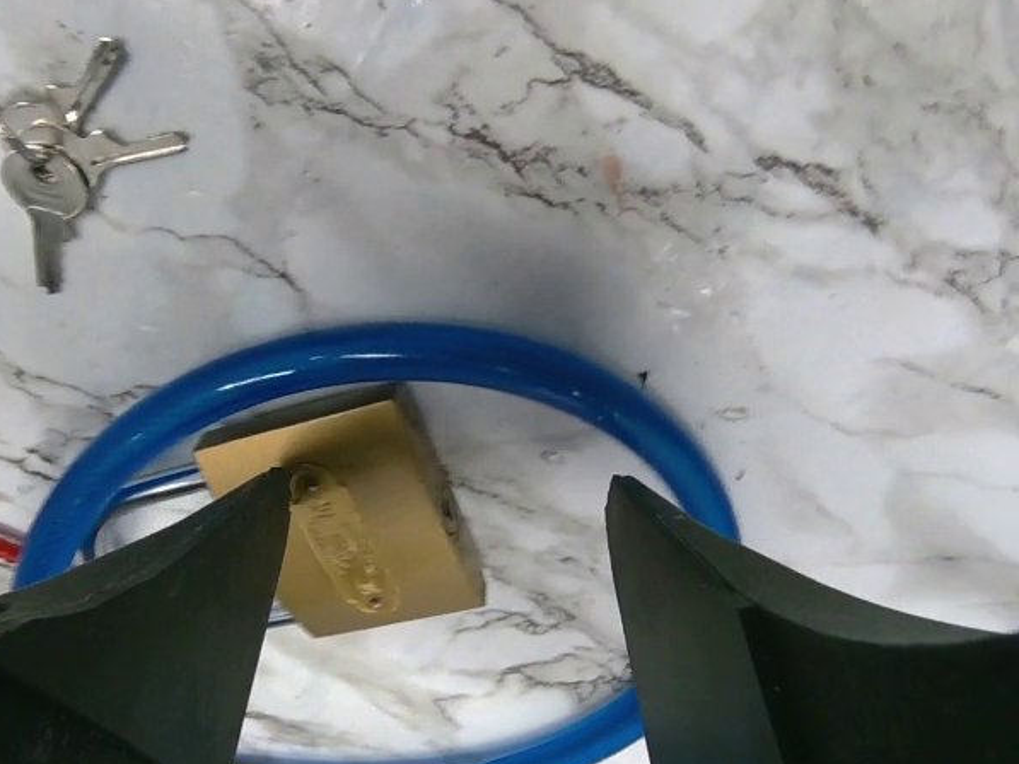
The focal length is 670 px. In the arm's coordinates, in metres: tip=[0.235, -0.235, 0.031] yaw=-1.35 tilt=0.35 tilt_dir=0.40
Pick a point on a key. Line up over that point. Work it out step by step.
Key: at (75, 99)
Going straight down, the gripper lands at: (456, 448)
Gap right in the image ≈ -0.068 m
Gap up in the image ≈ 0.079 m
Image right, in the arm's axes = (cos(yaw), sin(yaw)) = (cos(-1.35), sin(-1.35)) = (0.219, -0.976)
Image up, in the arm's axes = (-sin(yaw), cos(yaw)) = (0.976, 0.219)
Move = gap right × image right + gap up × image up = -0.068 × (0.219, -0.976) + 0.079 × (0.976, 0.219) = (0.062, 0.084) m
Target = tip + move = (0.235, -0.235) + (0.062, 0.084) = (0.297, -0.151) m
Length of the move = √(0.062² + 0.084²) = 0.104 m
Lined up before moving (within 0.02 m)? 0.104 ≥ 0.02, so no
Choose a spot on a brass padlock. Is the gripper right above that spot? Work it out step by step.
Brass padlock: at (379, 555)
Going straight down, the gripper lands at: (456, 448)
Gap right in the image ≈ -0.017 m
Gap up in the image ≈ -0.021 m
Image right, in the arm's axes = (cos(yaw), sin(yaw)) = (cos(-1.35), sin(-1.35)) = (0.219, -0.976)
Image up, in the arm's axes = (-sin(yaw), cos(yaw)) = (0.976, 0.219)
Move = gap right × image right + gap up × image up = -0.017 × (0.219, -0.976) + (-0.021) × (0.976, 0.219) = (-0.024, 0.012) m
Target = tip + move = (0.235, -0.235) + (-0.024, 0.012) = (0.211, -0.223) m
Length of the move = √((-0.024)² + 0.012²) = 0.027 m
Lined up (within 0.02 m)? 0.027 ≥ 0.02, so no
